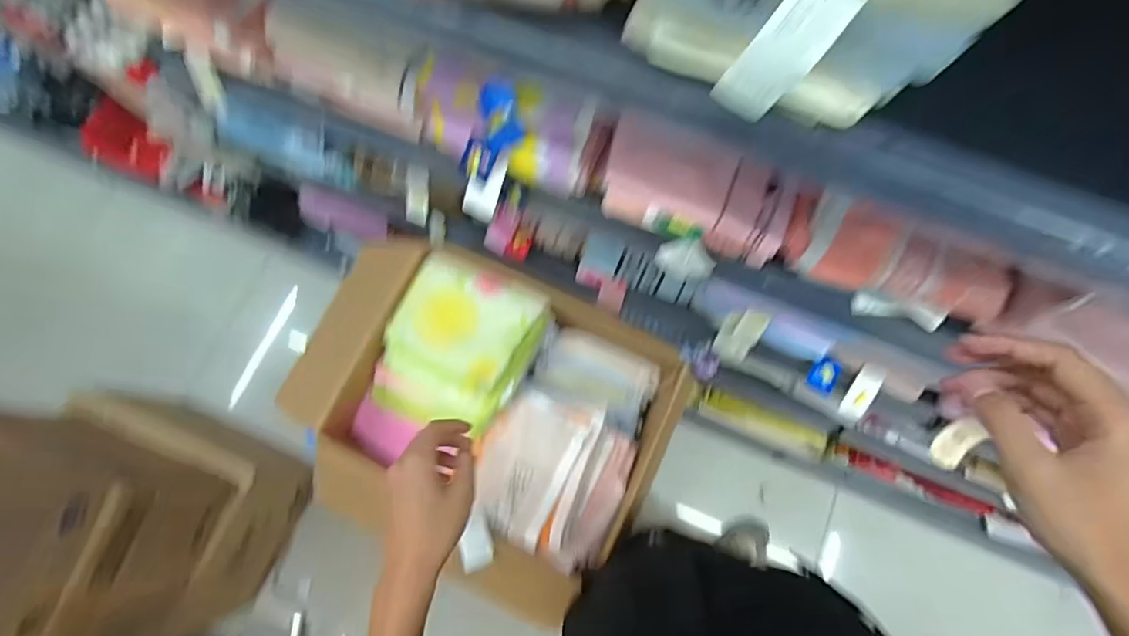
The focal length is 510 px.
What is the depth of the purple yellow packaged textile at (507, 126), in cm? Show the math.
Endpoints: (413, 97), (587, 147)
True size ≈ 18.7 cm
Size in the image = sqrt((587 - 413)^2 + (147 - 97)^2) = 181 px
Distance from the camera = focal length * true size / size in the image = 510 * 18.7 / 181 = 52.7 cm
